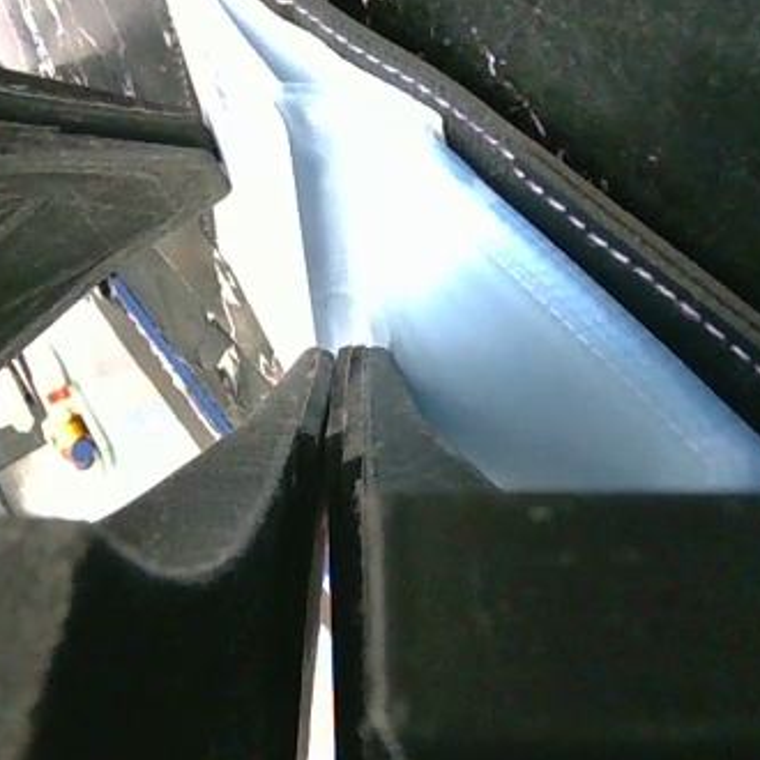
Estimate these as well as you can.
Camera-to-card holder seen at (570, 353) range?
about 10.3 cm

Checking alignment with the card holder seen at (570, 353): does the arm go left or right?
right

